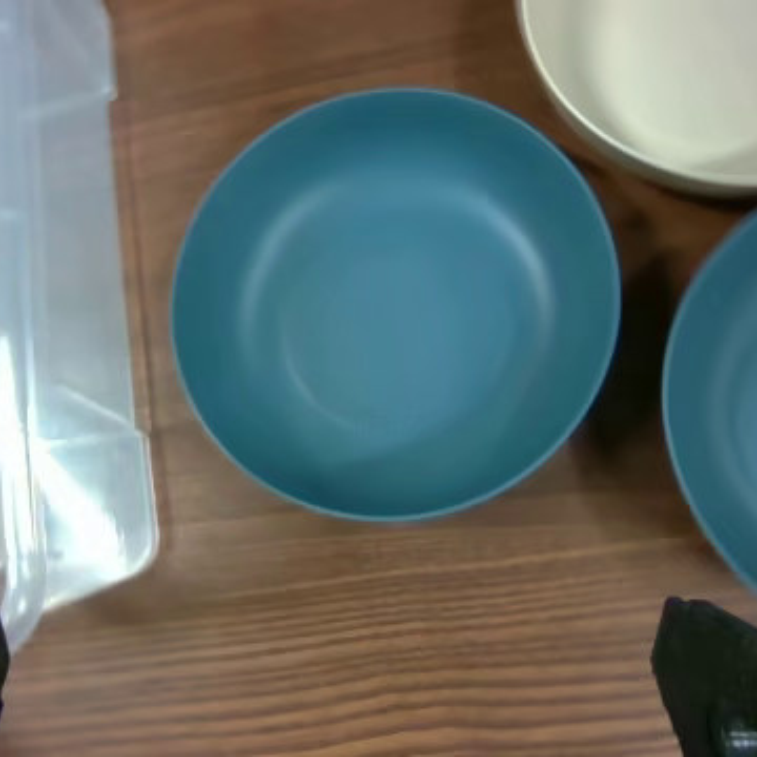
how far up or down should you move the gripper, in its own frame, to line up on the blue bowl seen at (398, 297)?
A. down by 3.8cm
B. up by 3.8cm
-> A. down by 3.8cm
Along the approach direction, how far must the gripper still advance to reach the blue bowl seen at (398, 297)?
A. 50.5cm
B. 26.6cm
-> B. 26.6cm
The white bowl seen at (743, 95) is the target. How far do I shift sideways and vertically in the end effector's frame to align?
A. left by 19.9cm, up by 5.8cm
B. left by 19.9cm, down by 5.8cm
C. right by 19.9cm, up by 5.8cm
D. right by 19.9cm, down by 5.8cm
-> C. right by 19.9cm, up by 5.8cm
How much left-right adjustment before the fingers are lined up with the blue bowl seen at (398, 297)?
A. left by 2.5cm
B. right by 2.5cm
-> B. right by 2.5cm
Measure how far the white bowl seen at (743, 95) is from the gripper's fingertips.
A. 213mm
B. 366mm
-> B. 366mm
